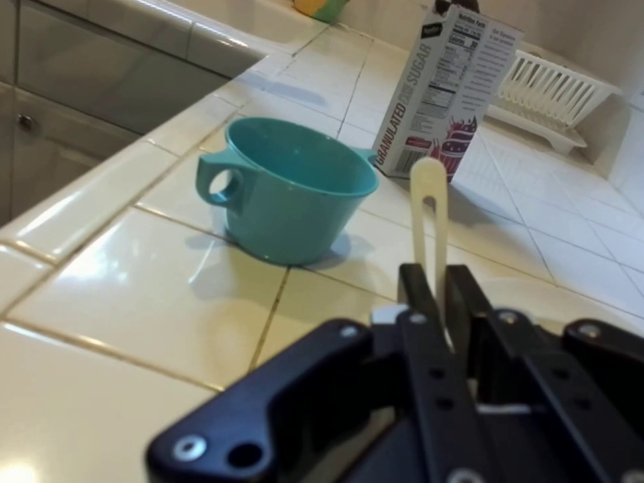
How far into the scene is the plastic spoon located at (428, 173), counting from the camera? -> 0.203 m.
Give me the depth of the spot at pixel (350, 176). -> 0.335 m.
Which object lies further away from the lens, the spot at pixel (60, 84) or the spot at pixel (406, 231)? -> The spot at pixel (60, 84).
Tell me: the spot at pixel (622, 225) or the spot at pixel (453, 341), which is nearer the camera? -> The spot at pixel (453, 341).
